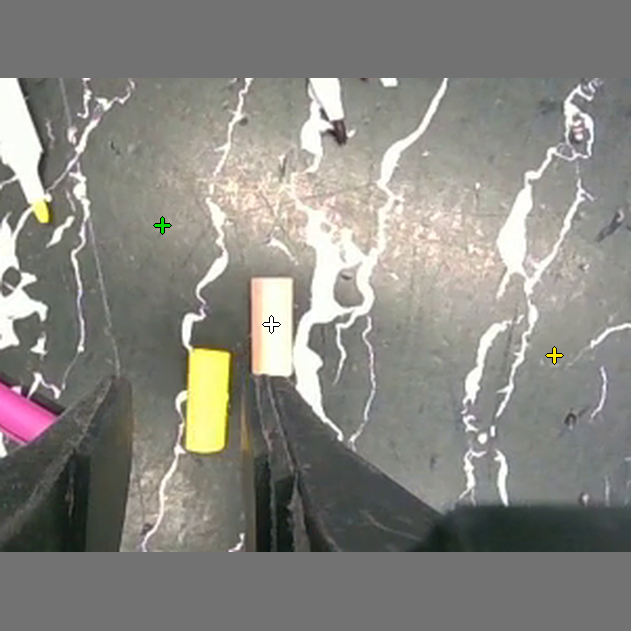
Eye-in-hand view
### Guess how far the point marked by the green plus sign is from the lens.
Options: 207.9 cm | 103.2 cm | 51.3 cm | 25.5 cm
25.5 cm

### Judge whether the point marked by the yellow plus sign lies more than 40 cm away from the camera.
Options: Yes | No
No

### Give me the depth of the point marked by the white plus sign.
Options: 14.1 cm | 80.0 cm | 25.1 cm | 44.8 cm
25.1 cm

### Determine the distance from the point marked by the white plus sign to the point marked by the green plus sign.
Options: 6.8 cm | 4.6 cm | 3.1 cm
4.6 cm

